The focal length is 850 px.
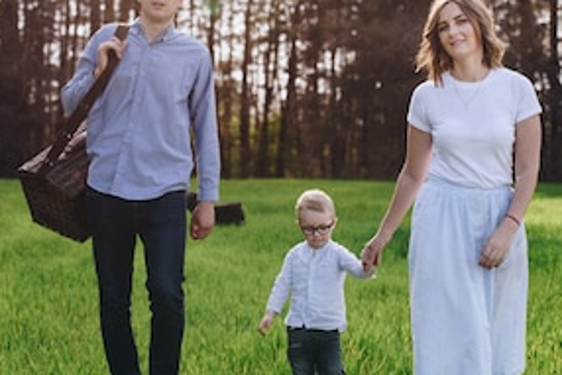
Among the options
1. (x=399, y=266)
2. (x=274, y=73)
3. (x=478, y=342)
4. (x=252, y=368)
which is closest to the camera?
(x=478, y=342)

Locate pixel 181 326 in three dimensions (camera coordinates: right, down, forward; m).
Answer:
(-0.54, 0.74, 4.55)

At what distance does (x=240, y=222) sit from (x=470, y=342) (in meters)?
11.7

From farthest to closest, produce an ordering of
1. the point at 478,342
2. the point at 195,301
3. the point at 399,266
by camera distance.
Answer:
the point at 399,266 → the point at 195,301 → the point at 478,342

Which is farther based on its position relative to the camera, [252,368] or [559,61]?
[559,61]

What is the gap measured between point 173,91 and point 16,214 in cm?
1218

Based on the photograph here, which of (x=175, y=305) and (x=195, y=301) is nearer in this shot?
(x=175, y=305)

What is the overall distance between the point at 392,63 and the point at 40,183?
30.0 metres

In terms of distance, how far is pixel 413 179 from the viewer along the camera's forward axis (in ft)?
13.0

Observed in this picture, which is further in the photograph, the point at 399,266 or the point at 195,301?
the point at 399,266

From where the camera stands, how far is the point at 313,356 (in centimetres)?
453

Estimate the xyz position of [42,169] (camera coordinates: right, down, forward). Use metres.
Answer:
(-1.26, -0.09, 4.38)

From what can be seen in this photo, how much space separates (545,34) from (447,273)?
31760mm

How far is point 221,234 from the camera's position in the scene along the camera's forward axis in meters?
13.6

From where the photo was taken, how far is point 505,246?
11.4 feet

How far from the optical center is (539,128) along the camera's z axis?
3769 millimetres

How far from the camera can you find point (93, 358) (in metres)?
5.62

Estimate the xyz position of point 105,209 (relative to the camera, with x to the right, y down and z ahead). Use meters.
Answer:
(-0.91, 0.11, 4.35)

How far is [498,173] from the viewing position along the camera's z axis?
3596mm

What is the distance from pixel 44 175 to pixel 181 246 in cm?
81

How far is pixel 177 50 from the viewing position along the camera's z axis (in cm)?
445

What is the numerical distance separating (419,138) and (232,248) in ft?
26.4

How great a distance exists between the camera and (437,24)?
3704 millimetres
